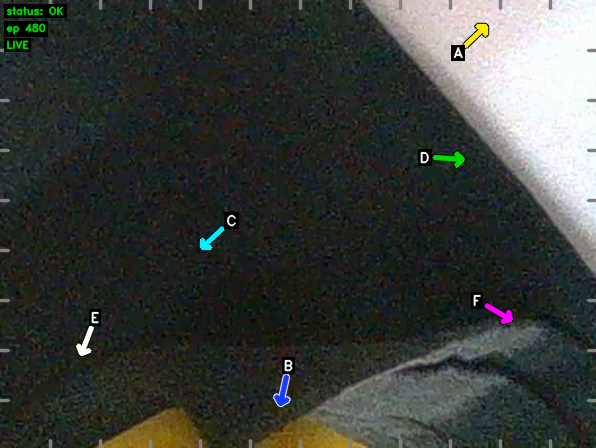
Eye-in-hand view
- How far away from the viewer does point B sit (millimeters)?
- about 92 mm
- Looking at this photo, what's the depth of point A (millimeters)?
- about 105 mm
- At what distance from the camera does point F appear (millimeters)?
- about 116 mm
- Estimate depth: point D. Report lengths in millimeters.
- about 111 mm
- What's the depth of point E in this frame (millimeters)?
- about 127 mm
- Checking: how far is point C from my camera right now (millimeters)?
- about 121 mm
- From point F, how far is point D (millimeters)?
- about 24 mm
